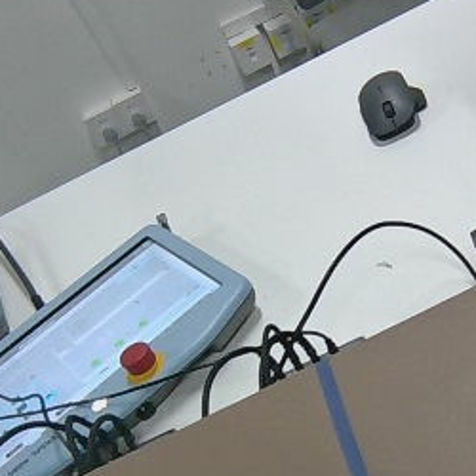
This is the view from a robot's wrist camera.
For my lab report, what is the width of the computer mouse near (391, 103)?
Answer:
6.8 centimeters
